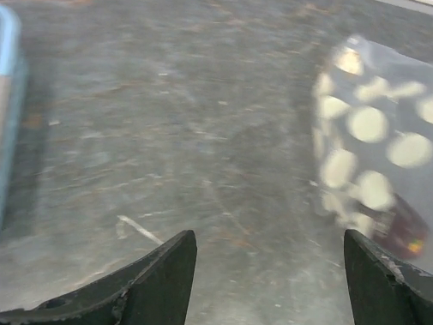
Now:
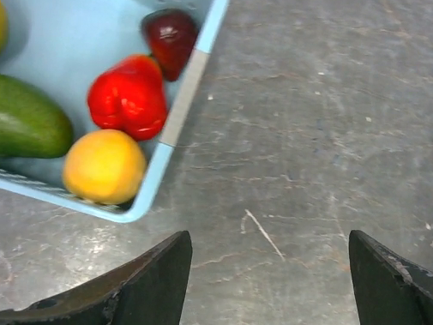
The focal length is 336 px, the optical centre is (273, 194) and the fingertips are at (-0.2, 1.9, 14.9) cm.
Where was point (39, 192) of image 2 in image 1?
out of view
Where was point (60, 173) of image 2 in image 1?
out of view
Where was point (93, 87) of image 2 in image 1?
out of view
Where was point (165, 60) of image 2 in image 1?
out of view
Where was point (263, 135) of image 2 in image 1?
[119, 142]
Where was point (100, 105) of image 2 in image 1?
out of view
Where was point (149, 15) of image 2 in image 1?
out of view
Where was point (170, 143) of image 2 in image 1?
out of view
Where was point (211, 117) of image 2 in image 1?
[59, 140]
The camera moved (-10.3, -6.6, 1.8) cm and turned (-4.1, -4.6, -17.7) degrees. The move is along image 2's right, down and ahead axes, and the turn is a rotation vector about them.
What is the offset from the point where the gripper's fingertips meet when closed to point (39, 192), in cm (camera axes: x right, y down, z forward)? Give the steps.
Match in image 1: out of view, so can't triangulate
Depth by eye ≈ 22.0 cm
Right of the camera ≈ -15.6 cm
Down from the camera ≈ -0.1 cm
Offset = (right, down, depth) − fingertips = (-15.6, -0.1, 22.0) − (-0.2, 1.9, 14.9) = (-15.4, -2.0, 7.1) cm
Would closing now pinch that exact spot? no
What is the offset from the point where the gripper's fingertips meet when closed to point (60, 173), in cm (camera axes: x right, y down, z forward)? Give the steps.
Match in image 1: out of view, so can't triangulate
Depth by eye ≈ 29.0 cm
Right of the camera ≈ -18.7 cm
Down from the camera ≈ -1.8 cm
Offset = (right, down, depth) − fingertips = (-18.7, -1.8, 29.0) − (-0.2, 1.9, 14.9) = (-18.5, -3.7, 14.1) cm
Would closing now pinch that exact spot? no
